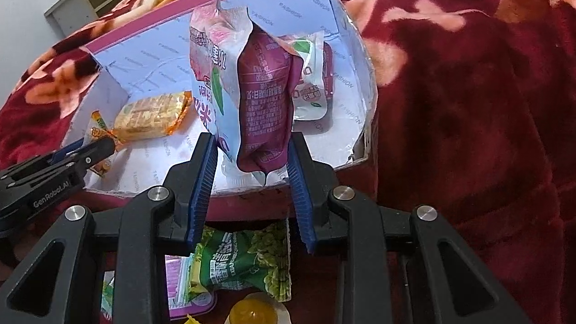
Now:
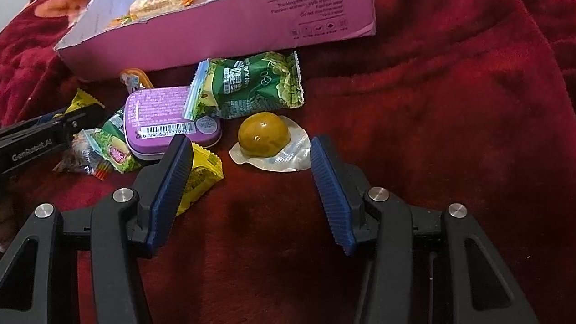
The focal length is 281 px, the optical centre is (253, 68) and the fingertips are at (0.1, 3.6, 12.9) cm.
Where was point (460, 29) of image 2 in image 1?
[475, 202]
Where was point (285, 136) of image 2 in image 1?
out of view
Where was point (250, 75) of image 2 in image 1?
[235, 270]
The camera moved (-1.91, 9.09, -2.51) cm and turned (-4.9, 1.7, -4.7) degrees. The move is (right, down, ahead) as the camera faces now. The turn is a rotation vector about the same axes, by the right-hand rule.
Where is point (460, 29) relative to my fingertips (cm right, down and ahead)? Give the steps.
Match in image 1: (475, 202)
Lens distortion: too large to triangulate
Estimated depth ≈ 13.1 cm
Right of the camera ≈ 12.2 cm
Down from the camera ≈ -2.3 cm
Offset = (right, down, depth) − fingertips = (12.2, -2.3, 13.1) − (0.1, 3.6, 12.9) = (12.1, -5.9, 0.2) cm
Between the fingers? no
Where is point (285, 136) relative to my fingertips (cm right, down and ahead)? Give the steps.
Match in image 1: out of view, so can't triangulate
Estimated depth ≈ 13.2 cm
Right of the camera = (x − centre x) × depth ÷ focal length = (285 − 253) × 13.2 ÷ 281 = 1.5 cm
Down from the camera = (y − centre y) × depth ÷ focal length = (136 − 68) × 13.2 ÷ 281 = 3.2 cm
Offset = (right, down, depth) − fingertips = (1.5, 3.2, 13.2) − (0.1, 3.6, 12.9) = (1.4, -0.4, 0.3) cm
Between the fingers? yes
